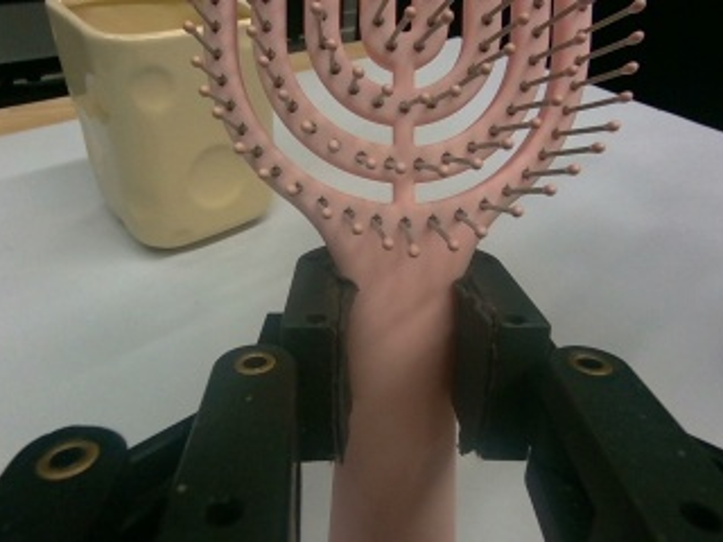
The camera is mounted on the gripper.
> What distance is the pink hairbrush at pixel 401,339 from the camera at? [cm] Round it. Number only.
9
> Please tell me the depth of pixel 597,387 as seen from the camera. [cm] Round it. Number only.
7
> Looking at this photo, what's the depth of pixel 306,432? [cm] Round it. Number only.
8
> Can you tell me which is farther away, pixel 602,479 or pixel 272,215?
pixel 272,215
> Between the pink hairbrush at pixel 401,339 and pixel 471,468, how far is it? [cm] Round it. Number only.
12
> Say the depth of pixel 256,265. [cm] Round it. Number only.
26
